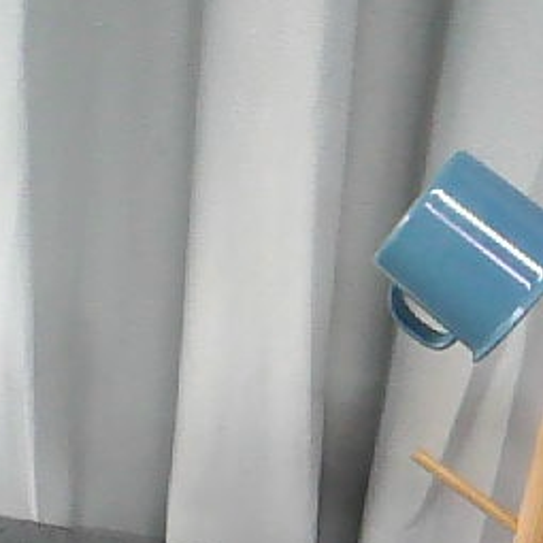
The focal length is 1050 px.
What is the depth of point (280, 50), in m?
0.562
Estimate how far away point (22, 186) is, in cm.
61.0
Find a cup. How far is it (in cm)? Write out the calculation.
Location: (475, 254)
Edges: (404, 215), (530, 309)
Apparent size = sqrt((530 - 404)**2 + (309 - 215)**2) = 157 px
Real size ~ 6.7 cm
Distance from the camera = focal length * real size / apparent size = 1050 * 6.7 / 157 = 44.8 cm
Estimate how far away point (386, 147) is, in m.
0.621
